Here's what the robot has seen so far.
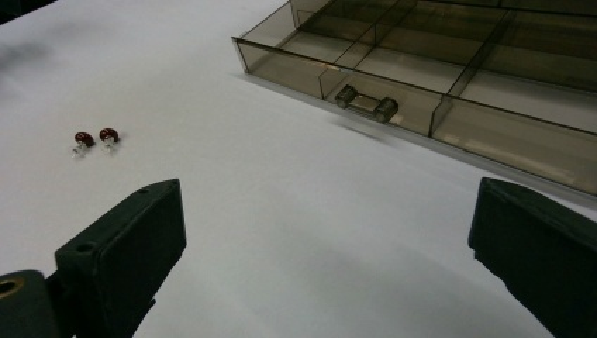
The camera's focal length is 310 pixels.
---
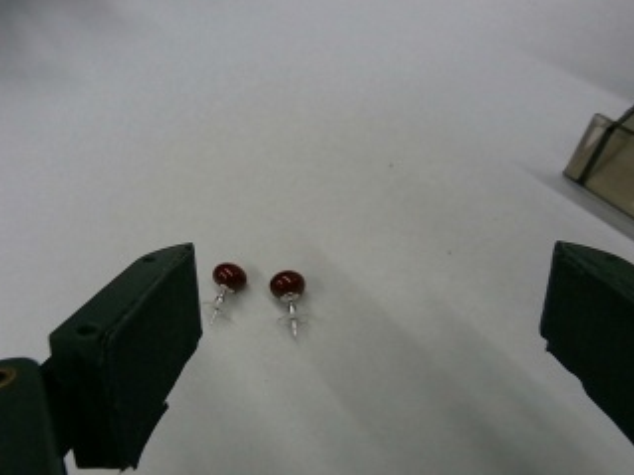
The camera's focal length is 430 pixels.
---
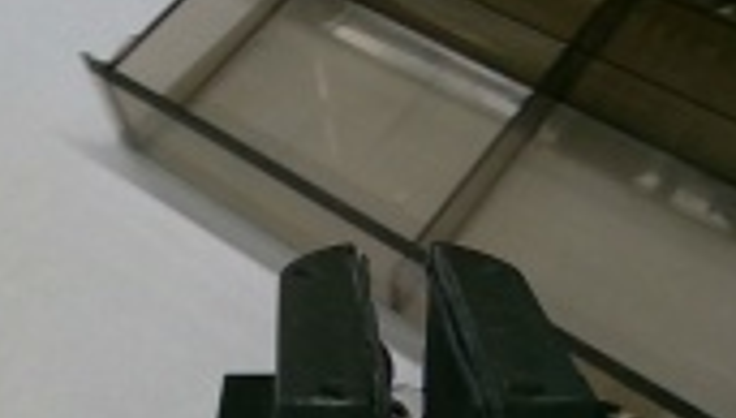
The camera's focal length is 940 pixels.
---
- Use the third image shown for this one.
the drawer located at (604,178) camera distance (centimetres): 21
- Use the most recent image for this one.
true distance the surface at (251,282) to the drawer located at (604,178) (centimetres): 8
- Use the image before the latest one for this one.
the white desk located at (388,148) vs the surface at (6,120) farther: surface at (6,120)
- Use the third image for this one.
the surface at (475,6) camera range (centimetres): 23
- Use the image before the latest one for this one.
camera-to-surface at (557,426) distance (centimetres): 11
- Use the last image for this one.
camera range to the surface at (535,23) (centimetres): 21
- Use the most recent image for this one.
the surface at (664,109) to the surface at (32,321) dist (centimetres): 14
